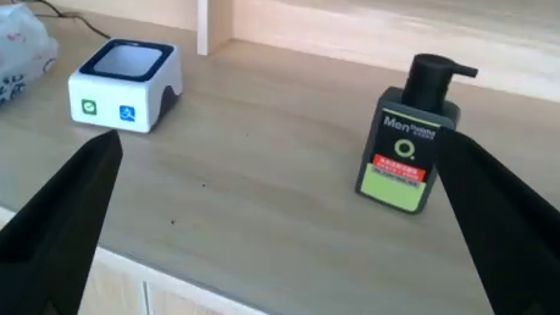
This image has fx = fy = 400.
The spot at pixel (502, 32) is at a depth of 52.4 cm.
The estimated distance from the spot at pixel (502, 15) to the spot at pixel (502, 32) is 2.2 cm.
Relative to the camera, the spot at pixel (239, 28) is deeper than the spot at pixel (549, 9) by 14.2 cm.
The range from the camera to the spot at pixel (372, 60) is 59.4 cm.
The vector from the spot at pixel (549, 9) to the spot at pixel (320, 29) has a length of 27.9 cm.
